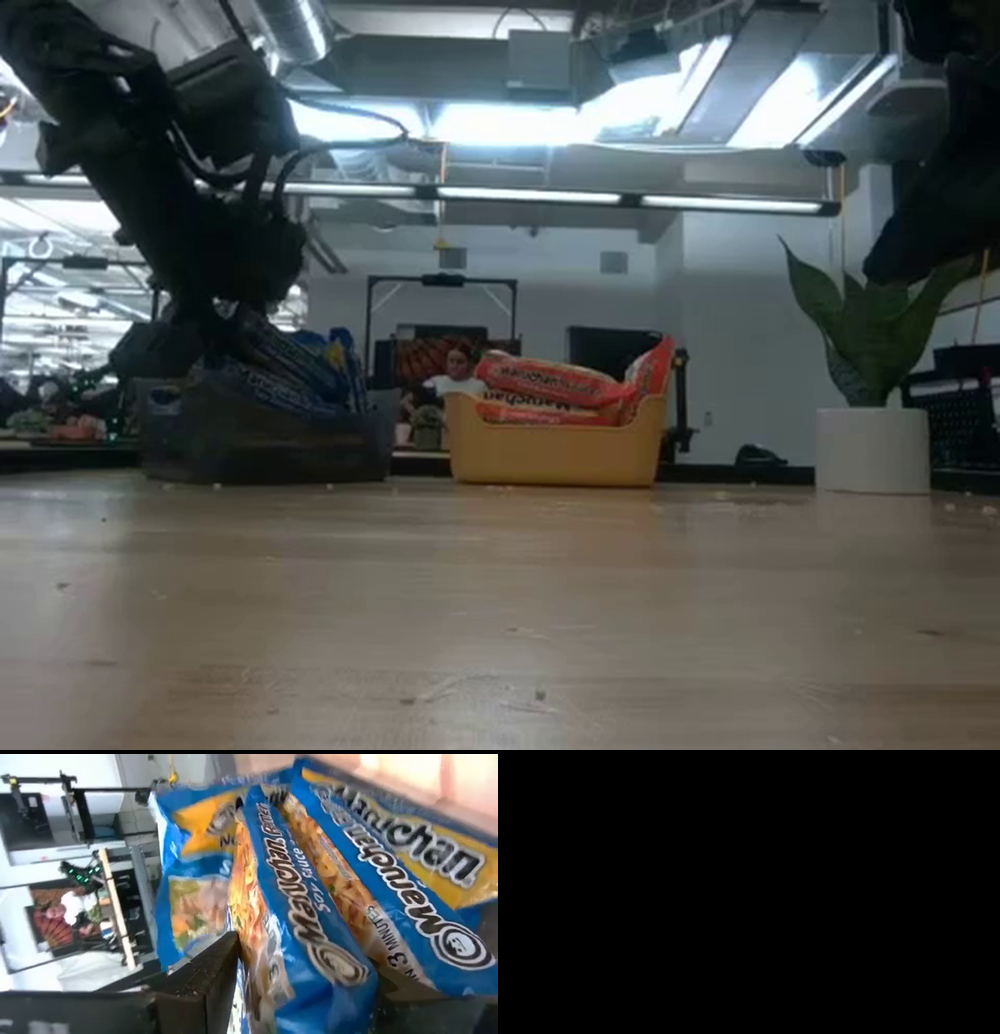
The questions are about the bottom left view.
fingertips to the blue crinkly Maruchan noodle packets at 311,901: 37 mm.
